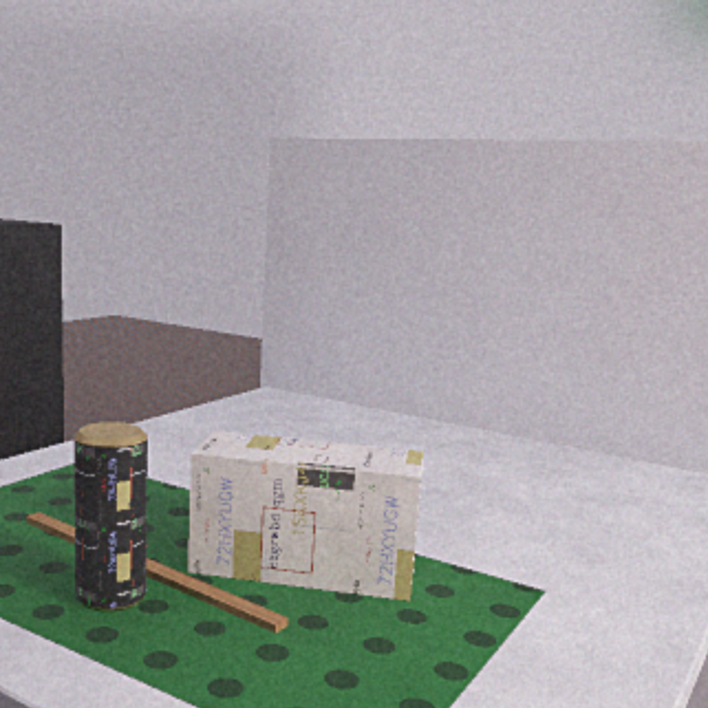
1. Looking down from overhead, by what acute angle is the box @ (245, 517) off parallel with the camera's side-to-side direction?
6 deg.
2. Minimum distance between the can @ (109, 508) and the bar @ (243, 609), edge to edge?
18 mm.
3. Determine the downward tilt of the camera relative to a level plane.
10 deg.
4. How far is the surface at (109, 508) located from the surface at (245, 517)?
121 mm.
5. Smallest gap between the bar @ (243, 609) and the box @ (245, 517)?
14 mm.
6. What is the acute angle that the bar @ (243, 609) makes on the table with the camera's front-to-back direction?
57 deg.
